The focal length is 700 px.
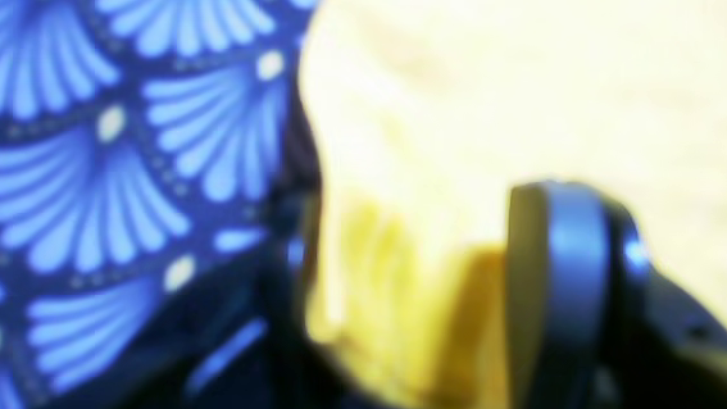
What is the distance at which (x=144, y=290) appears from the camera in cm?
14.5

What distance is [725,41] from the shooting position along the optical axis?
6.00 inches

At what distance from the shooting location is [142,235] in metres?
0.147

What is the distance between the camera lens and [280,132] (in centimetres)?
15.3

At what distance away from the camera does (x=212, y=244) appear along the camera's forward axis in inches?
5.79

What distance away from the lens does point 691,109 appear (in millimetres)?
149

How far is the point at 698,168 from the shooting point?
0.477ft

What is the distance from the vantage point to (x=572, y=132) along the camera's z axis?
5.84 inches
